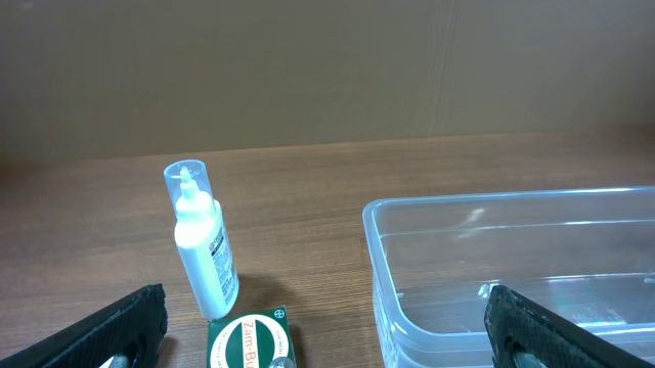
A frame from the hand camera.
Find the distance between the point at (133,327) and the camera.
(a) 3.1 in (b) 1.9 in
a
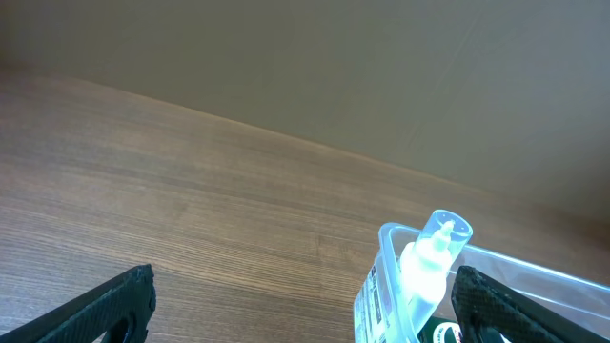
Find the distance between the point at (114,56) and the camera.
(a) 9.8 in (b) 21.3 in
b
